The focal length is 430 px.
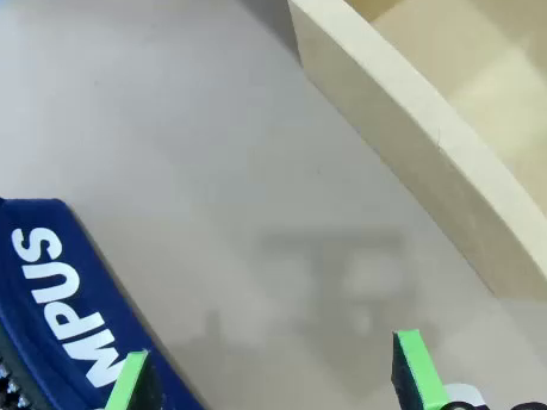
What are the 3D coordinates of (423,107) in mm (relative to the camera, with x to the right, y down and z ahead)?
(61, -40, 167)

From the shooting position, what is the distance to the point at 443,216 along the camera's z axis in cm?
21.7

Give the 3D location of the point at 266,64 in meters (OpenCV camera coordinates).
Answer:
(-0.004, -0.090, 0.269)

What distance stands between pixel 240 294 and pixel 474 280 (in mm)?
139

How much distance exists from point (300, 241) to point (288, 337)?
0.057 meters

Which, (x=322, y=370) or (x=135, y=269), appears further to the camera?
(x=135, y=269)

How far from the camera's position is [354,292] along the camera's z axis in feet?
0.789

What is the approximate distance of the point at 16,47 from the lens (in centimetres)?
30.5

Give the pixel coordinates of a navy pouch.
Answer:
[45, 311]

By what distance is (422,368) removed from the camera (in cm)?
11.0

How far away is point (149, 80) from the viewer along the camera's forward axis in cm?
27.9

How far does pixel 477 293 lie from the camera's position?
0.230 metres

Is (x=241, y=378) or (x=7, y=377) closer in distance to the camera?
(x=7, y=377)

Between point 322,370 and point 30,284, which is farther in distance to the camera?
point 322,370

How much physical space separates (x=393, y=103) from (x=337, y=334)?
134 millimetres

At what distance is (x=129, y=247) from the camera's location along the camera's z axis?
0.262 m

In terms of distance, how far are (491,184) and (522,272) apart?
0.045 meters

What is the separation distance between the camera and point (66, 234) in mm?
250
